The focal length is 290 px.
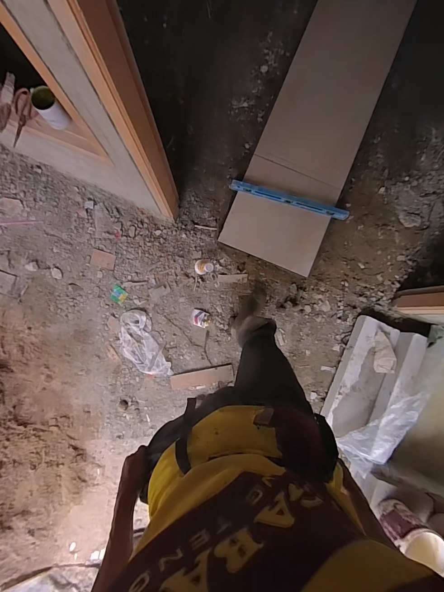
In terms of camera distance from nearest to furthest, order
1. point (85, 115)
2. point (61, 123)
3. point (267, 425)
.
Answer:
point (267, 425) → point (85, 115) → point (61, 123)

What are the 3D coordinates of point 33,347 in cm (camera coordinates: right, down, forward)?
(-96.2, 26.4, 148.0)

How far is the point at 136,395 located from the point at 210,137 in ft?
4.749

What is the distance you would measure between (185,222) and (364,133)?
112.7 cm

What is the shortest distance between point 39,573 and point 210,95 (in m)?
2.632

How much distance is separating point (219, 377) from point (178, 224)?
2.783 feet

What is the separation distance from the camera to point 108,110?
71.9cm

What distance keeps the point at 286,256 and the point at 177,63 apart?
4.379ft

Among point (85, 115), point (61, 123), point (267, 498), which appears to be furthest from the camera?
point (61, 123)

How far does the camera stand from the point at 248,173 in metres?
1.573

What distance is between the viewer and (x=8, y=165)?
154.7 cm

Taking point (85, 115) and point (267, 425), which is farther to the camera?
point (85, 115)

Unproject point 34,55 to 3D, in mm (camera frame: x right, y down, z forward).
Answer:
(-396, -508, 612)

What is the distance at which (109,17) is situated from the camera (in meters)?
0.526

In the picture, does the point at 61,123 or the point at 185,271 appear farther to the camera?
the point at 185,271

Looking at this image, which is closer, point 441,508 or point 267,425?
point 267,425

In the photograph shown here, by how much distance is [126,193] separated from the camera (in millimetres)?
1508

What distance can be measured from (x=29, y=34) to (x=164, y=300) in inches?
44.70

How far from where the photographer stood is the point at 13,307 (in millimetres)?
1517

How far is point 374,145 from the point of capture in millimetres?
1646

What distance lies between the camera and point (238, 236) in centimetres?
157.8

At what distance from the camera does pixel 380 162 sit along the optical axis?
1654mm

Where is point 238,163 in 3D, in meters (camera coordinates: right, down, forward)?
(0.093, -0.731, 1.599)
